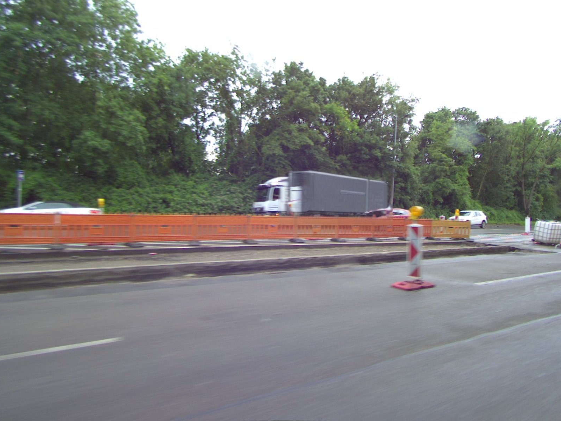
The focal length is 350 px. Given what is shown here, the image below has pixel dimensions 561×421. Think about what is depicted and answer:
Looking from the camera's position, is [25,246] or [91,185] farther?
[91,185]

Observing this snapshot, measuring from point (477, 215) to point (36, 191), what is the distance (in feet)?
125

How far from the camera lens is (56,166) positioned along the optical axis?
24039mm

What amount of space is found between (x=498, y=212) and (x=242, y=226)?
44033 millimetres

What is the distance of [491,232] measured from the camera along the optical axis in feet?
77.0

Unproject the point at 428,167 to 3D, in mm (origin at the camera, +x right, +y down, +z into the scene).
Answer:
(17030, -4717, 39432)

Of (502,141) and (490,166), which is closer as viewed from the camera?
(502,141)

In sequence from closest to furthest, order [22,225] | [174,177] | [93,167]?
[22,225], [93,167], [174,177]

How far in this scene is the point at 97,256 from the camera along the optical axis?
406 inches

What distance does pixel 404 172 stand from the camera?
34.7m

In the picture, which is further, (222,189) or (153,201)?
(222,189)

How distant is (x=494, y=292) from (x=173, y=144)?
2883cm

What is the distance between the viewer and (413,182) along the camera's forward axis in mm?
35993

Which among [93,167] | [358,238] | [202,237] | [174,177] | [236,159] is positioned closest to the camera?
[202,237]

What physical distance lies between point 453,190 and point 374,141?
49.4 feet

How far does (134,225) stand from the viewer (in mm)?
12044

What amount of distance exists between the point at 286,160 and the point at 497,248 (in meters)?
18.0

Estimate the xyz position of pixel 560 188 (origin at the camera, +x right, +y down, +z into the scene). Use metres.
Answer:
(14.41, -1.09, 17.64)

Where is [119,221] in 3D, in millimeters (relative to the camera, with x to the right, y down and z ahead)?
(-5485, 361, 11793)

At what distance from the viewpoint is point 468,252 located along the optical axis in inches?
558

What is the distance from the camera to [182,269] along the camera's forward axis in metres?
8.27

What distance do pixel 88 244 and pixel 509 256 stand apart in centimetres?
1417

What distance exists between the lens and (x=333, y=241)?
1472 centimetres
